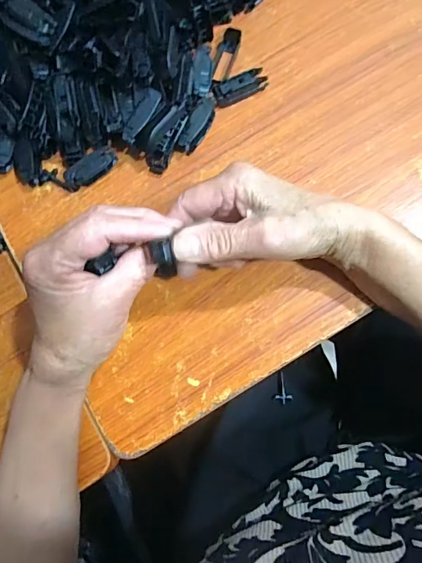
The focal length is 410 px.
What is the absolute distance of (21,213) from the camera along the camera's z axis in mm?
370

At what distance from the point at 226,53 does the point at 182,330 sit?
257mm

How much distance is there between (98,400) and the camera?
32.8 cm

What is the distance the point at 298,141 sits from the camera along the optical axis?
36.0 centimetres

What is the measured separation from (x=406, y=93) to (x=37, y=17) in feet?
1.064

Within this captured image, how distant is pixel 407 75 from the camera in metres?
0.364

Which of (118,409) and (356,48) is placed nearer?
(118,409)

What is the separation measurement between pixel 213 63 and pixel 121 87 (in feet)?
0.298

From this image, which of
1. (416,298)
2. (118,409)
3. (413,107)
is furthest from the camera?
(413,107)

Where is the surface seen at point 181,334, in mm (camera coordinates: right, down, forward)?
(-24, 43, 334)

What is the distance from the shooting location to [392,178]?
345 mm

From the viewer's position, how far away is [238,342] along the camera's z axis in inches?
12.94

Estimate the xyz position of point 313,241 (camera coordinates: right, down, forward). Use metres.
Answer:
(0.067, -0.026, 0.270)

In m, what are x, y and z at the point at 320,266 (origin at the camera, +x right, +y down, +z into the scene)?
(0.088, -0.012, 0.334)

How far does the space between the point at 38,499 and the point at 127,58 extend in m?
0.345

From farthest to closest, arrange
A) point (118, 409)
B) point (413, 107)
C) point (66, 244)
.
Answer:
1. point (413, 107)
2. point (118, 409)
3. point (66, 244)

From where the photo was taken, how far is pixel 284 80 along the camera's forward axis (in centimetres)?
37.0

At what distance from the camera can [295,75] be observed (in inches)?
14.59

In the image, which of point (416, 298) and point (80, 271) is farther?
point (416, 298)

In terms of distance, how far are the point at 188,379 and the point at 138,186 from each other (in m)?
0.172

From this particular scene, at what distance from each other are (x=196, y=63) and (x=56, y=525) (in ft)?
1.250

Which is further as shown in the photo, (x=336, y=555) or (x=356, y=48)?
(x=356, y=48)

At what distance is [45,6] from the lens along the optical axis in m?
0.359
